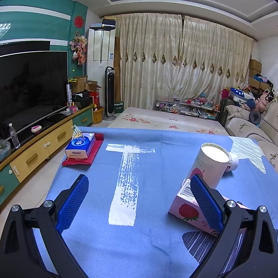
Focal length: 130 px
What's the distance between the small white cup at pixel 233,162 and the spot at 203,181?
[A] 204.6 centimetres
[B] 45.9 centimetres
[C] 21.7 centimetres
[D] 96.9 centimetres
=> [C] 21.7 centimetres
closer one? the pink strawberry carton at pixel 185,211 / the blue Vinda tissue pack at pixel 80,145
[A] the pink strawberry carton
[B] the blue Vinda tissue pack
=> [A] the pink strawberry carton
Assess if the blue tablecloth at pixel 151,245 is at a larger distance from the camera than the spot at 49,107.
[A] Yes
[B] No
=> [B] No
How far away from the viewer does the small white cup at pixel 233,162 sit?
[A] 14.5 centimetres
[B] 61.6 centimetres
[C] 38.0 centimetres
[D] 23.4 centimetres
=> [D] 23.4 centimetres
